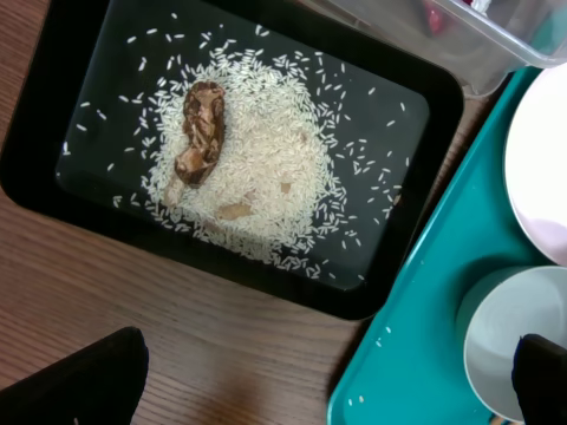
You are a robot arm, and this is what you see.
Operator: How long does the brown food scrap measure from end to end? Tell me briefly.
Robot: 0.073 meters or so.
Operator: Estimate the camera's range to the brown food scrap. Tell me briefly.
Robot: About 0.261 meters.
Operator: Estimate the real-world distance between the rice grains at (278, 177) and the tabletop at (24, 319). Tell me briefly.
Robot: My estimate is 0.226 meters.
